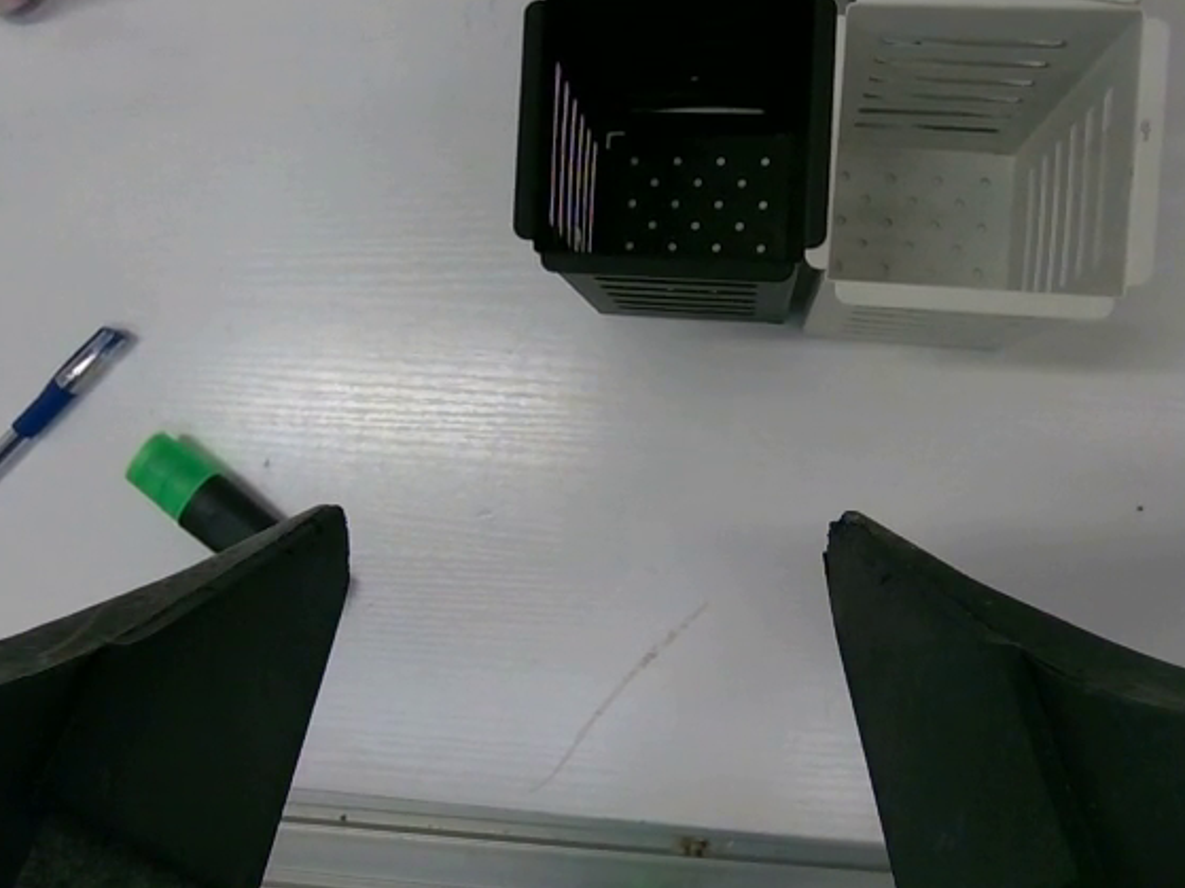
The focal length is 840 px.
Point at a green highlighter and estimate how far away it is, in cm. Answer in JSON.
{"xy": [177, 473], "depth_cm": 34.6}
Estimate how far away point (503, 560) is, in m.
0.338
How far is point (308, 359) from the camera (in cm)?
35.4
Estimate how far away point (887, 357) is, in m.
0.317
